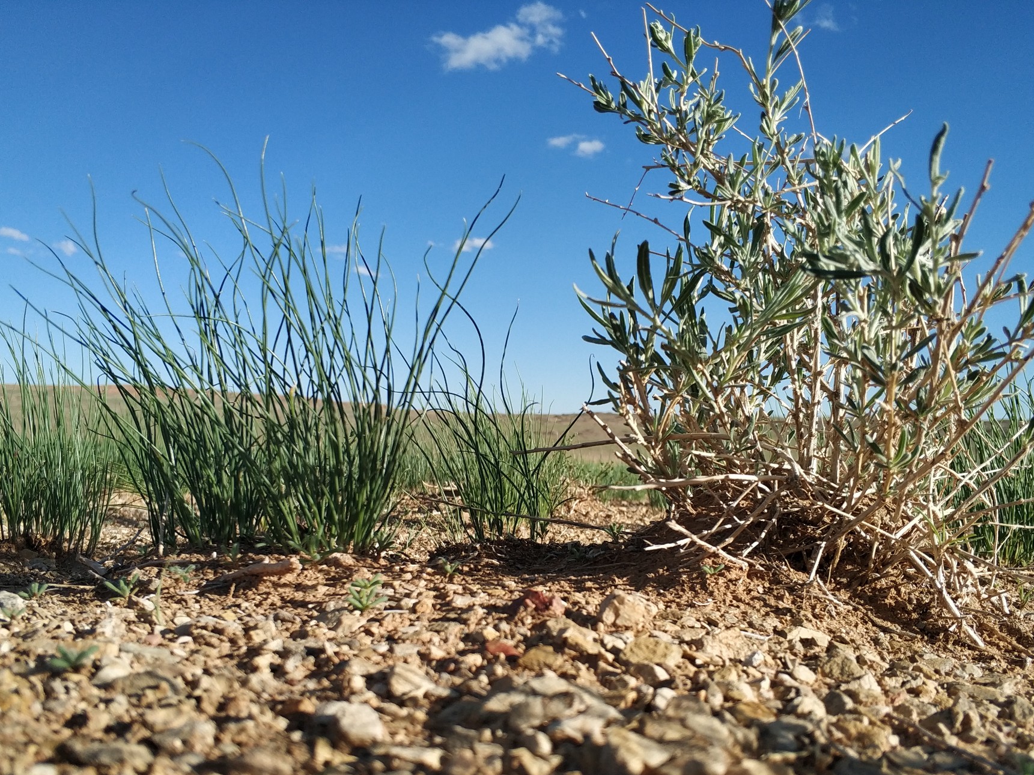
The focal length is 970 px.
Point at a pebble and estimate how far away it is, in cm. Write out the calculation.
Pixel: (108, 754)
Edge pixels: (63, 750), (151, 758)
Span in the image = sqrt((151 - 63)^2 + (758 - 750)^2) = 88 px
Actual span ≈ 2.0 cm
Distance = focal length * actual span / span in the image = 970 * 2.0 / 88 = 22.0 cm
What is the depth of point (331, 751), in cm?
23.4
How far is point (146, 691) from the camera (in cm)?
25.6
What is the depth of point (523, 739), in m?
0.239
